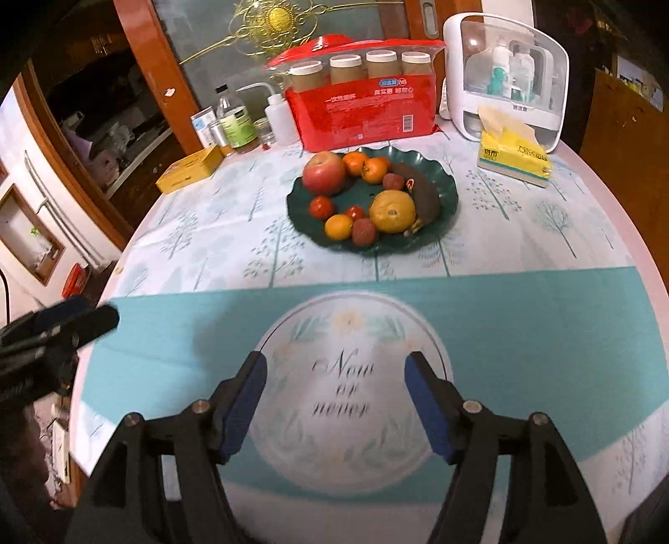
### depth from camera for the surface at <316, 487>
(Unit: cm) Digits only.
17

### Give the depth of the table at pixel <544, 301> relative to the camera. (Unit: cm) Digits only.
22

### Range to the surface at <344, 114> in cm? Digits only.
39

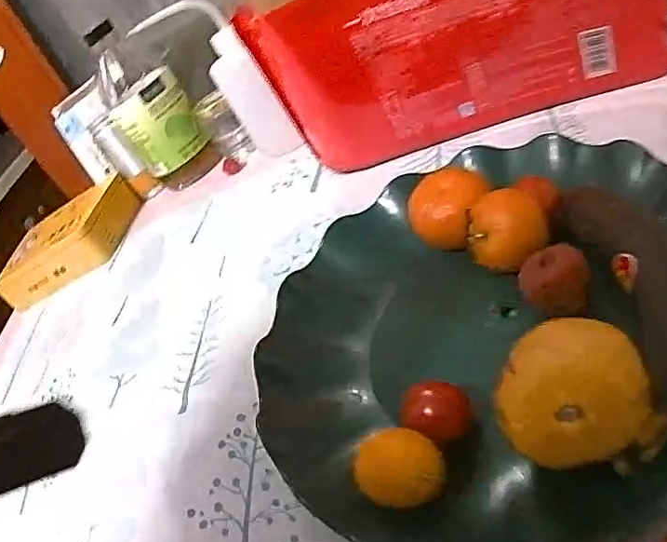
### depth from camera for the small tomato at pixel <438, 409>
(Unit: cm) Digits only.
21

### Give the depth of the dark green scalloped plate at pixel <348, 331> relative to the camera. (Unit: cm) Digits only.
29

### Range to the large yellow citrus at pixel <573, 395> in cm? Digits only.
16

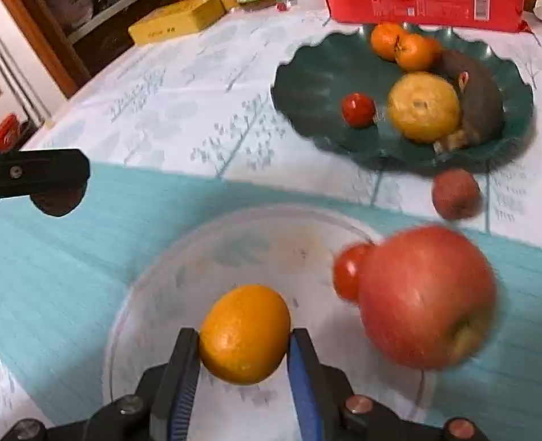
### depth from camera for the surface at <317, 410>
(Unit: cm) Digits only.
7

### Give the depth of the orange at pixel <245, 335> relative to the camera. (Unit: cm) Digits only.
10

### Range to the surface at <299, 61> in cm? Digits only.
33

